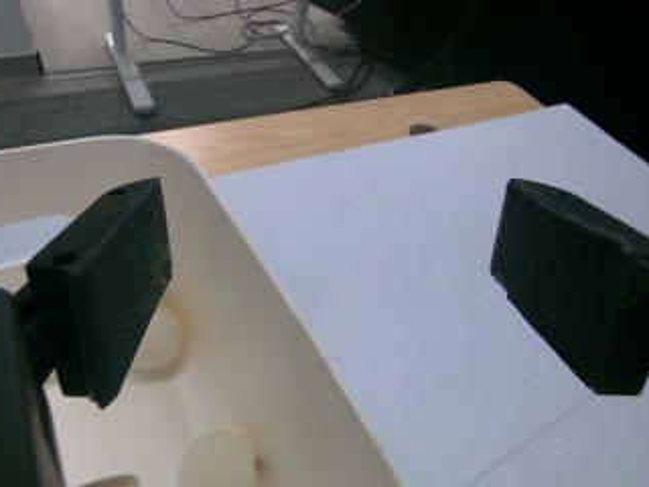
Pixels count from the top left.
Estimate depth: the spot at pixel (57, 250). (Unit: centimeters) approx. 7.2 cm
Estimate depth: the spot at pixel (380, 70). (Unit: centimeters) approx. 209.3 cm
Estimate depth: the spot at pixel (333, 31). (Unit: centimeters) approx. 227.5 cm
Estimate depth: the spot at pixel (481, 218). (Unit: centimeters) approx. 43.8 cm
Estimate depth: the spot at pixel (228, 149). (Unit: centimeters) approx. 45.4 cm
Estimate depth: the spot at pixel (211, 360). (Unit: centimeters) approx. 25.2 cm
